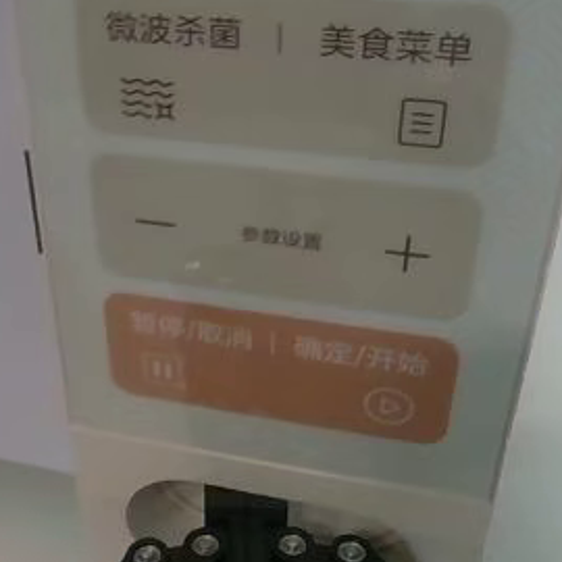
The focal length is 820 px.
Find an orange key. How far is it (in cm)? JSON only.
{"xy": [275, 369], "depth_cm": 13.8}
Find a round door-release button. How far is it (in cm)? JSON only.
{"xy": [163, 511], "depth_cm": 17.4}
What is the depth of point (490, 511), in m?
0.143
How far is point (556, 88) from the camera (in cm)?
10.4
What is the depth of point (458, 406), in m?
0.133
